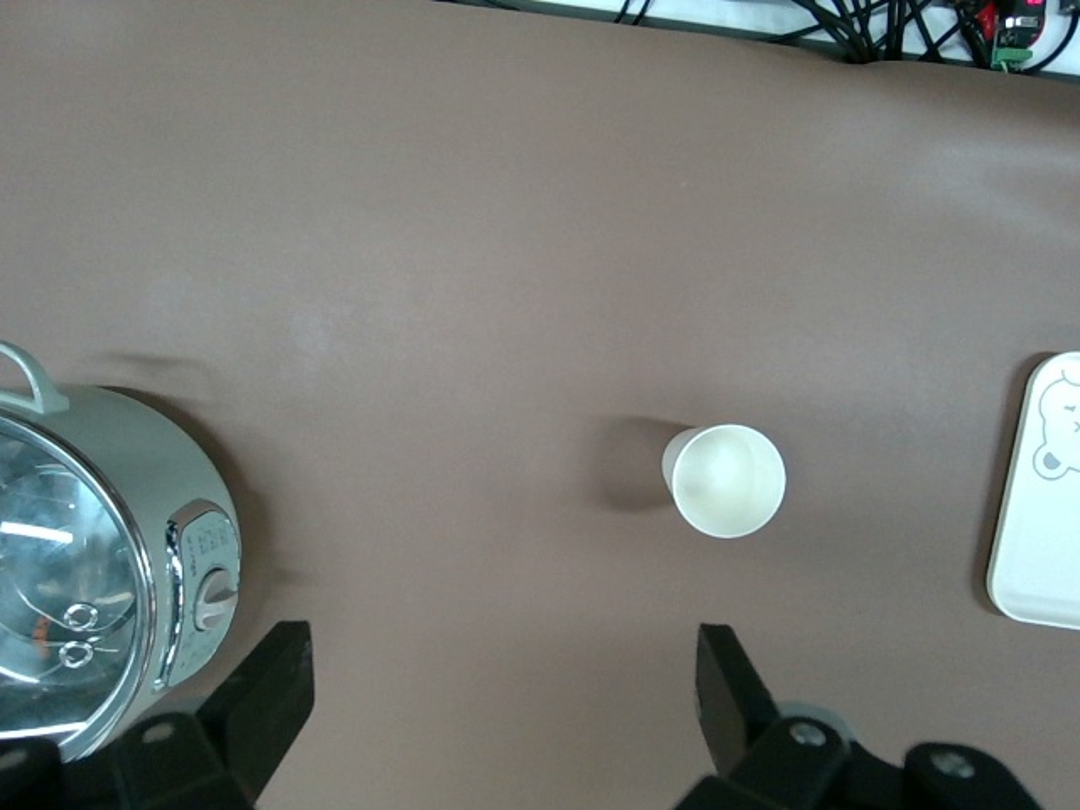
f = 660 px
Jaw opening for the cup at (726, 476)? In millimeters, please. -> It's about 78 millimeters across.
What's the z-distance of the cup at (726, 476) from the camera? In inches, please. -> That's 18.3 inches.
